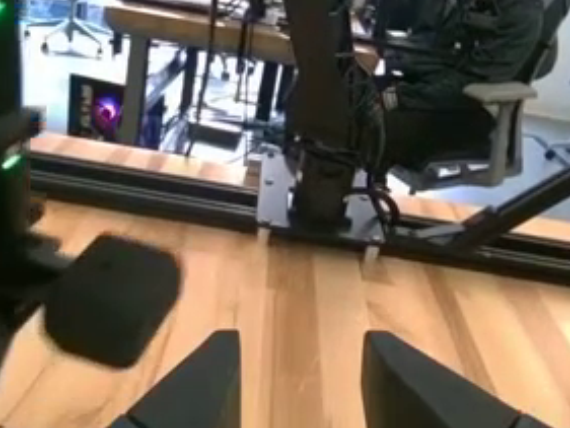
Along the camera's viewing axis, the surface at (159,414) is 7.2 centimeters out.
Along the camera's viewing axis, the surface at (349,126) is 58.9 centimeters out.
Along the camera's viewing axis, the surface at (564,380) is 51.7 centimeters out.
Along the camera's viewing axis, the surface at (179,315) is 49.9 centimeters out.
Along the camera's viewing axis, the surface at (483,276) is 65.9 centimeters out.
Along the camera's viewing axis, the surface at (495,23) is 197.3 centimeters out.
